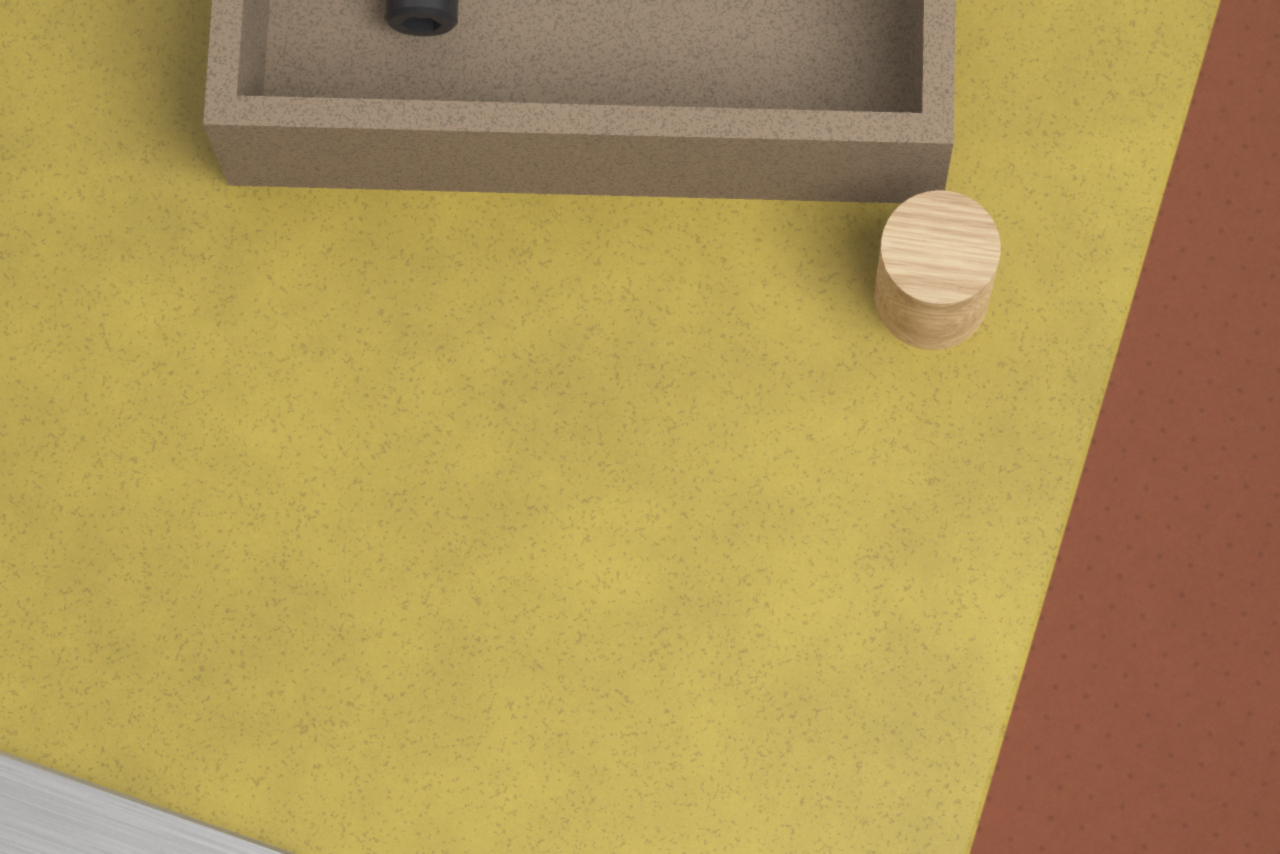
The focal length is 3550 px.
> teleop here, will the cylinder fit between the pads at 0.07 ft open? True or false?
false
